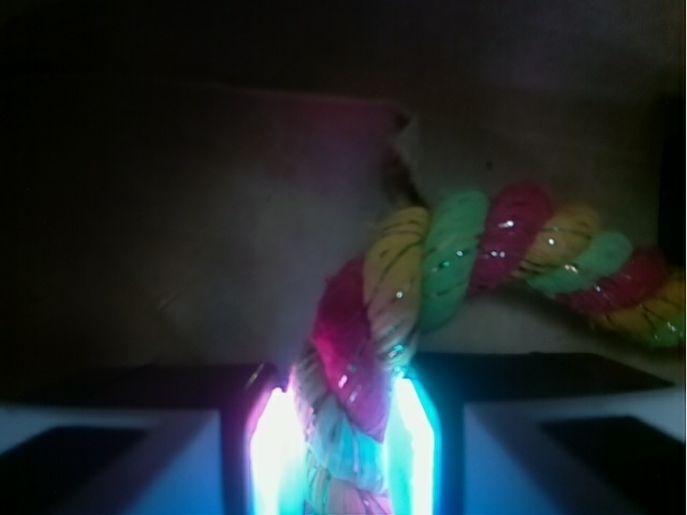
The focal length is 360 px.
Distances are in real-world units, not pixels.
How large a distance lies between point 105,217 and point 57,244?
0.012 m

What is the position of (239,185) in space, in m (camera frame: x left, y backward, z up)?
(0.019, -0.076, 0.017)

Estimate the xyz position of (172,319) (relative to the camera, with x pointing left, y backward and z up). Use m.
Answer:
(0.032, -0.073, -0.012)

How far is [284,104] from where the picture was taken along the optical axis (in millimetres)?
78

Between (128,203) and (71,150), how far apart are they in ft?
0.063

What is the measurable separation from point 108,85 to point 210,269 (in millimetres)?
50

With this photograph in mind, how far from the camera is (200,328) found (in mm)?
73

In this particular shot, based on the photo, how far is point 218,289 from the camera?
74 millimetres

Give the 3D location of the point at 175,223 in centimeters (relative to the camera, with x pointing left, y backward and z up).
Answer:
(3.2, -7.5, 0.8)

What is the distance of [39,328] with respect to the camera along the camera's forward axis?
0.072 m

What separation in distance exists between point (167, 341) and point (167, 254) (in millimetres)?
18

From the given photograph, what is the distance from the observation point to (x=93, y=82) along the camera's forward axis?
7.7 centimetres

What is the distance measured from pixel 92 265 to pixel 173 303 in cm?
2.0

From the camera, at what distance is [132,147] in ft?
0.250

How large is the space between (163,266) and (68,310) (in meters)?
0.023

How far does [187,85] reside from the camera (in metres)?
0.078

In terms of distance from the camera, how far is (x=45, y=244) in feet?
0.241

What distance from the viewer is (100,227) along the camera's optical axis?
0.074 metres
